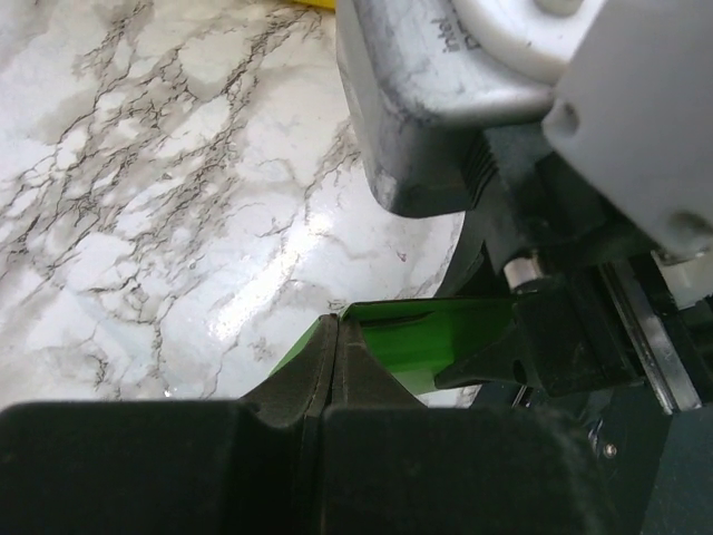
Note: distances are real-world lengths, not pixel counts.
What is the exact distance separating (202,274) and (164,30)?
0.211m

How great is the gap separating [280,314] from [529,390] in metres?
0.201

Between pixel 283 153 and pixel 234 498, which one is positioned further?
pixel 283 153

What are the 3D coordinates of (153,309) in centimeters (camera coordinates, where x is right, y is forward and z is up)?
(-13.1, 27.6, -2.3)

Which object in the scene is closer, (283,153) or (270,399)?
(270,399)

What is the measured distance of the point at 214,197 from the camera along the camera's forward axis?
31.3 cm

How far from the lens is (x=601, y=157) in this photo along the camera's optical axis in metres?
0.039

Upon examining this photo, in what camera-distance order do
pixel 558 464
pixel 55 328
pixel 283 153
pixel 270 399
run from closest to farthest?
pixel 558 464, pixel 270 399, pixel 55 328, pixel 283 153

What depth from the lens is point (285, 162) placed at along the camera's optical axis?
0.342m

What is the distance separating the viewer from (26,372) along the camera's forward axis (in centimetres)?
24.4

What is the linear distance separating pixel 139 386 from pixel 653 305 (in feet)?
0.867

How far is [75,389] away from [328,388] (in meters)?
0.231

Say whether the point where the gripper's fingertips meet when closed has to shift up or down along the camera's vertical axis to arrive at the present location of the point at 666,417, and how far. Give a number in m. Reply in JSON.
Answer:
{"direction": "down", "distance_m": 0.104}

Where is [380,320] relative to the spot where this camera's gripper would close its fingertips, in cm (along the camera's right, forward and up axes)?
(1.4, 0.9, 0.2)

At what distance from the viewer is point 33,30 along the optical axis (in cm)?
31.4

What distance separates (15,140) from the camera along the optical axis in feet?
0.932

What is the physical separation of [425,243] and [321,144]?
0.385 feet

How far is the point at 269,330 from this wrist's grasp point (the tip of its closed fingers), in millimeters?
156

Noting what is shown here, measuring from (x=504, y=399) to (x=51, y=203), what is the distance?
344 mm

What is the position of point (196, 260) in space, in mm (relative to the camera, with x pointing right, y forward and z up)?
(-110, 294, 9)

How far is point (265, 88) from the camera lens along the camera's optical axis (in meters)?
0.359

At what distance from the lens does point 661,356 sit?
8.3cm

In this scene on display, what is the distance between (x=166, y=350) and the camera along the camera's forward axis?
270 millimetres

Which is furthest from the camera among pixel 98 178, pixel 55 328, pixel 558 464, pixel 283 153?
pixel 283 153

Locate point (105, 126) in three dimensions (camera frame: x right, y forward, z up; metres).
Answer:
(-0.180, 0.306, 0.104)

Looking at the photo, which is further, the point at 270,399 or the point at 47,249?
the point at 47,249

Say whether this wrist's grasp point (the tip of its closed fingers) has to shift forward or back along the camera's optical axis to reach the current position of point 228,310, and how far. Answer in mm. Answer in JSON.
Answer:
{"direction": "forward", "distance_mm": 141}
